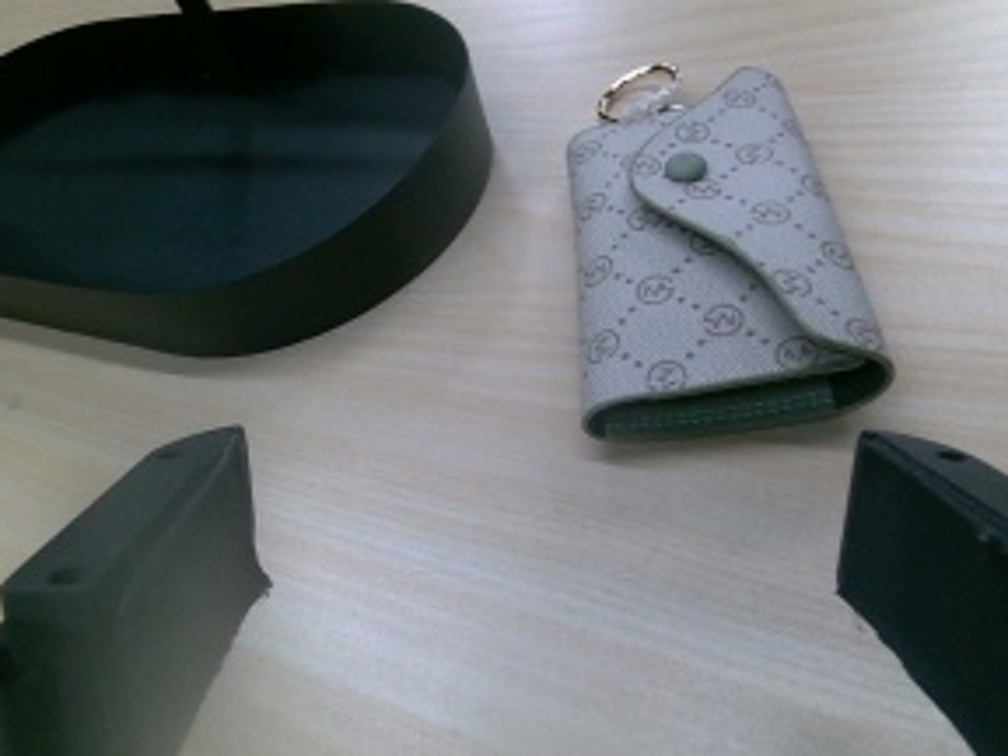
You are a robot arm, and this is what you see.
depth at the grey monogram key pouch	7 inches
